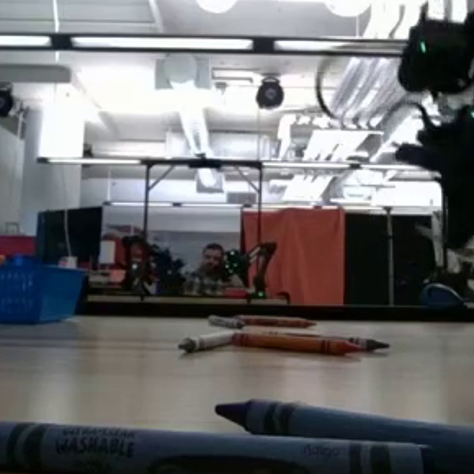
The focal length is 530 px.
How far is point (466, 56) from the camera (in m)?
0.522
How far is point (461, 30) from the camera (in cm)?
53.6
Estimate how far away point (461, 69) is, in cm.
52.7
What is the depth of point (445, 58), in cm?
52.4
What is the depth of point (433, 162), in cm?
48.2
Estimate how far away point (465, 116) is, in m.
0.536
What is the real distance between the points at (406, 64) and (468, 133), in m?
0.096
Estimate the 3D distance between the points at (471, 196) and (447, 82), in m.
0.119
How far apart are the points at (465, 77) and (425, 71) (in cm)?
3.8
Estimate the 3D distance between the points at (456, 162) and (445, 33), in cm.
14.3
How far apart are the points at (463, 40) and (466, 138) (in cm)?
9.5
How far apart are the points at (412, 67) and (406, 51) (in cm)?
1.8
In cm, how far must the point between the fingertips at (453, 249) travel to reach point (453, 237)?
1.5
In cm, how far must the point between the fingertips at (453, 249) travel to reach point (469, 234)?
2.5
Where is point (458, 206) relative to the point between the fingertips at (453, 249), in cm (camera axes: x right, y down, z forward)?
-0.2, -4.4, -1.9
